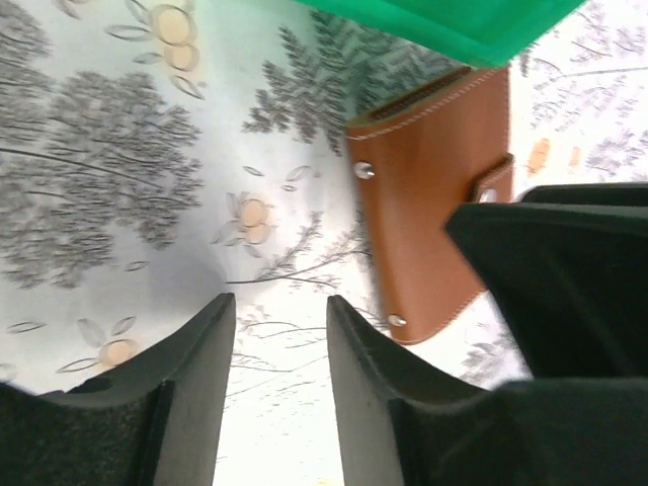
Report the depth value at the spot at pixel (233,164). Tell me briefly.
0.135 metres or so.
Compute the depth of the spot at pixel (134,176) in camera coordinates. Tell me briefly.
I'd estimate 0.117 metres.
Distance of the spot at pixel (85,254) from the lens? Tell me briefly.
Estimated at 0.115 metres.
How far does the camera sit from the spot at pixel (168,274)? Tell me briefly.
Looks like 0.132 metres.
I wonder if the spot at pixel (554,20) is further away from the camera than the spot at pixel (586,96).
No.
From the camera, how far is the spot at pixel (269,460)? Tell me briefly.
It's about 0.187 metres away.
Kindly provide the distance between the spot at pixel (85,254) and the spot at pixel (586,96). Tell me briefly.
The distance is about 0.279 metres.
